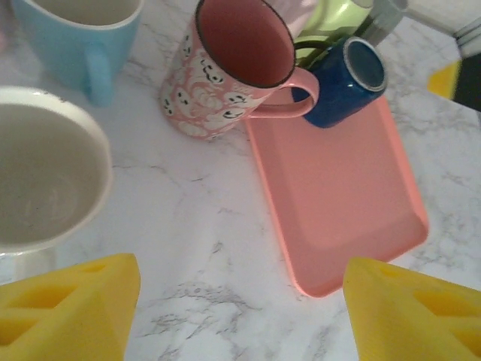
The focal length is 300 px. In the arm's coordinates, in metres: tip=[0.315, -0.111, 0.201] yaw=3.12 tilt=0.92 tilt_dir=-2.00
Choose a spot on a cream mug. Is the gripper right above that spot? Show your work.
Cream mug: pixel (45, 180)
Spot straight below the gripper: (142, 269)
Offset right in the picture: about -0.084 m
Offset up in the picture: about 0.067 m
Picture right, in the arm's axes = (cos(yaw), sin(yaw)) = (cos(3.12), sin(3.12)) = (-1.000, 0.022)
Picture up, in the arm's axes = (-sin(yaw), cos(yaw)) = (-0.022, -1.000)
Move = offset right * picture right + offset up * picture up = -0.084 * (-1.000, 0.022) + 0.067 * (-0.022, -1.000) = (0.083, -0.069) m
Goal = tip + move = (0.315, -0.111) + (0.083, -0.069) = (0.398, -0.180) m
Distance to move = sqrt(0.083^2 + (-0.069)^2) = 0.108 m
Lined up (within 0.02 m)? 0.108 >= 0.02, so no
